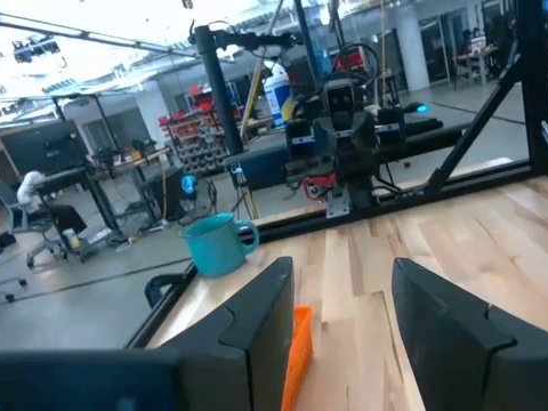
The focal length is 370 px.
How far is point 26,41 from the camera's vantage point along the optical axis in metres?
3.95

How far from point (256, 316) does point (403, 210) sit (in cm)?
55.0

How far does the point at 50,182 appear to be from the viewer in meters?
3.74

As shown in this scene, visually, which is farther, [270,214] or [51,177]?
[51,177]

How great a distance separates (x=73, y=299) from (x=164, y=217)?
119.1 centimetres

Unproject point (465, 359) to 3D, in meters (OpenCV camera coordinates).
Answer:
(0.034, 0.028, 0.062)

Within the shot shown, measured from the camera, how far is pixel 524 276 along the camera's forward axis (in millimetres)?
358

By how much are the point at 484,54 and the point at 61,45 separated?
4.32 m

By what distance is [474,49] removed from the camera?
11.741ft

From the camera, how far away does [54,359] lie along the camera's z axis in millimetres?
37

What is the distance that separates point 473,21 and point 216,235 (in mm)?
4001

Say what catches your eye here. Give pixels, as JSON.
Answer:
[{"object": "bin", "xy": [298, 341]}]

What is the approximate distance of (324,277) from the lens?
1.585 feet

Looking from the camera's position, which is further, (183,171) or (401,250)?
(183,171)

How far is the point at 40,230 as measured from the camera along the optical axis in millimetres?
3828

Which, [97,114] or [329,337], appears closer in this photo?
[329,337]

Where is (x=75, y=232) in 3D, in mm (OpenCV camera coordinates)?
(-1961, 269, 3873)

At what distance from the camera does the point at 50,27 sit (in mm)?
3843
